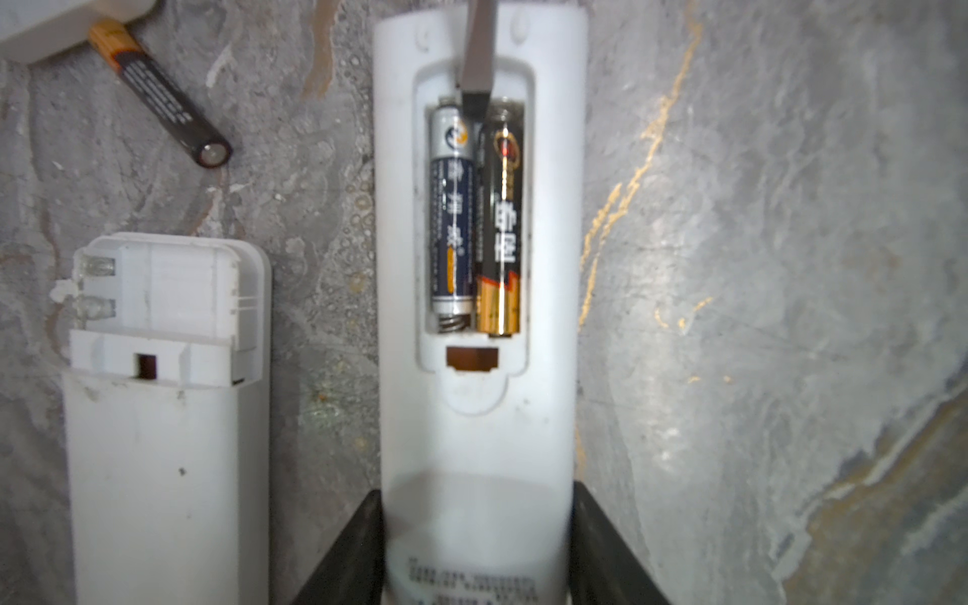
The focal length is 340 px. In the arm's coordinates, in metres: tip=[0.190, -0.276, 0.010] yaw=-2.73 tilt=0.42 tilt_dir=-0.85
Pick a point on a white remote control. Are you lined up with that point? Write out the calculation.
White remote control: at (479, 419)
Going straight down, the gripper lands at: (470, 508)
Error right in the image ≈ 0.004 m
Error up in the image ≈ 0.029 m
Image right, in the arm's axes = (cos(yaw), sin(yaw)) = (cos(-2.73), sin(-2.73)) = (-0.916, -0.400)
Image up, in the arm's axes = (-sin(yaw), cos(yaw)) = (0.400, -0.916)
Move = error right · image right + error up · image up = 0.004 · (-0.916, -0.400) + 0.029 · (0.400, -0.916) = (0.008, -0.028) m
Target = tip + move = (0.190, -0.276) + (0.008, -0.028) = (0.198, -0.304) m
Distance to move = √(0.008² + (-0.028)²) = 0.029 m
Lined up (within 0.02 m)? 0.029 ≥ 0.02, so no
